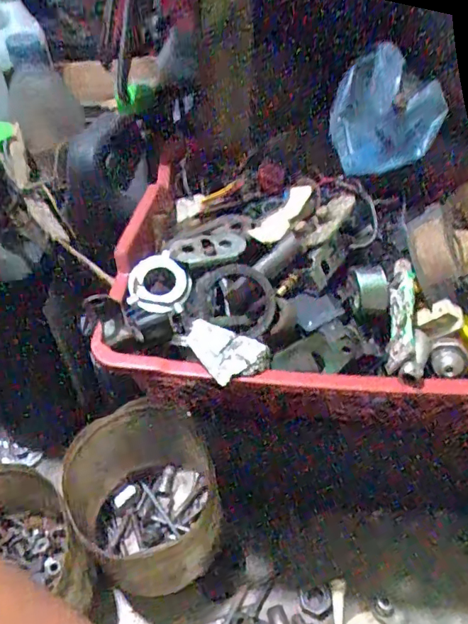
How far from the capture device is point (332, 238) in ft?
1.06

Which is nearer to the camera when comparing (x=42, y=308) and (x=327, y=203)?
(x=327, y=203)

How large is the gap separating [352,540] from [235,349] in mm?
302

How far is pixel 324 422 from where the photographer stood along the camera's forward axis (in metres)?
0.51

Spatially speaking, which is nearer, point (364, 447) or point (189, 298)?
point (189, 298)

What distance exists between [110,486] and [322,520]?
228 millimetres

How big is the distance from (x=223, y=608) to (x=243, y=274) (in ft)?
1.12

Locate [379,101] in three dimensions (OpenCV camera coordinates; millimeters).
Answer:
(105, -151, 350)

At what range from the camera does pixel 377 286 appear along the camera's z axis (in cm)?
32.2

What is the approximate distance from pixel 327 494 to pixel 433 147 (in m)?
0.35

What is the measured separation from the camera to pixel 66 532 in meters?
0.48

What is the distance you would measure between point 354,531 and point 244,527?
0.11 metres

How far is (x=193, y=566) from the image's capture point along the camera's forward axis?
1.595ft

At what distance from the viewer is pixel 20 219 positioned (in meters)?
0.45

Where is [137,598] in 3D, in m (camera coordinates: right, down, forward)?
(-0.094, 0.278, 0.474)

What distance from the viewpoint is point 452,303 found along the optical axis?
1.012 feet

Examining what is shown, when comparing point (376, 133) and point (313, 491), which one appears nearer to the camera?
point (376, 133)

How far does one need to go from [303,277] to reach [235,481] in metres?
0.28

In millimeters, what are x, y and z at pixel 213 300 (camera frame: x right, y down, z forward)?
(-14, -8, 330)

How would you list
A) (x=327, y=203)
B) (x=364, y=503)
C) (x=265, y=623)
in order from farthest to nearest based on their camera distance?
(x=364, y=503)
(x=265, y=623)
(x=327, y=203)

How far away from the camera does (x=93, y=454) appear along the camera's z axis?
0.50 meters

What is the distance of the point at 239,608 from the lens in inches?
18.42

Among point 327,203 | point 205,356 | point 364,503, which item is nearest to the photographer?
point 205,356
